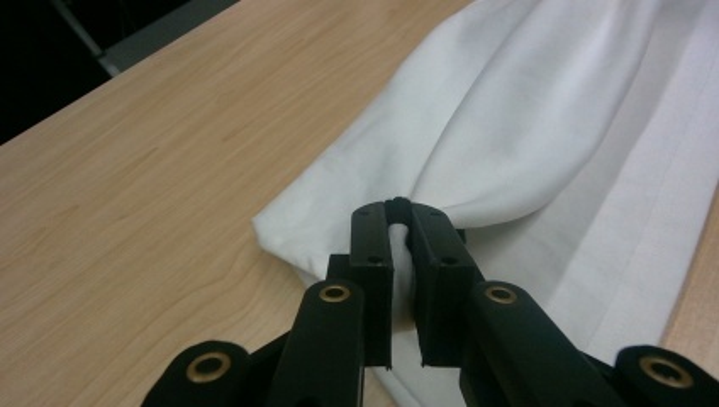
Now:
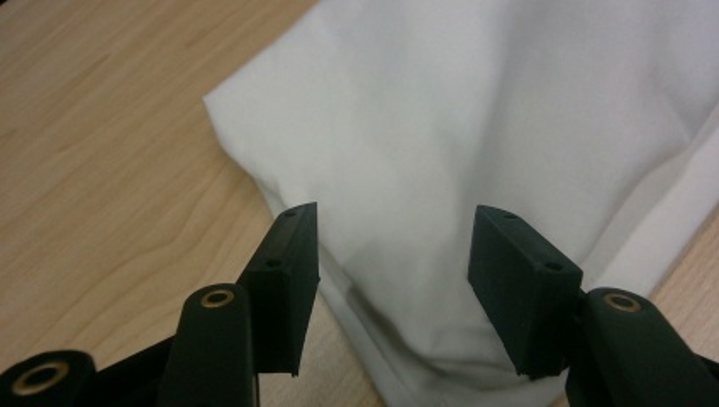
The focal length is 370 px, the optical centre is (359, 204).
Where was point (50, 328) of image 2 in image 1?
[120, 350]
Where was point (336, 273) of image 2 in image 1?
hidden
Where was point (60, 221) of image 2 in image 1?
[123, 271]
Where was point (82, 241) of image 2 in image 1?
[144, 284]
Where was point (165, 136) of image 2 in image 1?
[210, 204]
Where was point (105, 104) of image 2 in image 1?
[157, 183]
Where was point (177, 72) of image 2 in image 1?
[216, 159]
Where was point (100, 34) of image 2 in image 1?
[149, 133]
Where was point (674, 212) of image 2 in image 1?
[564, 233]
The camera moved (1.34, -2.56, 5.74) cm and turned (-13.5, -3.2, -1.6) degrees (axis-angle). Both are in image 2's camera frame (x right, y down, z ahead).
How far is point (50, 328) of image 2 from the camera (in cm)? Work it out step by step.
Same point in image 1: (120, 350)
Lens distortion: small
With the camera's turn undone = (120, 350) rotated by (13.5, 3.2, 1.6) degrees = (158, 247)
Disparity in x = 158 - 50 = 108 px
Pixels from centre = 158 - 359 = -201 px
Depth = (focal length · move right - pixels from centre · move ahead) / disparity = (370 · 1.34 - (-201) · 5.74) / 108 = (495.8 - (-1153.74)) / 108 = 1649.54 / 108 = 15.3 cm
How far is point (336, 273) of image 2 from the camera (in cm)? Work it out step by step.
Same point in image 1: hidden, so can't triangulate
Depth ≈ 12.7 cm
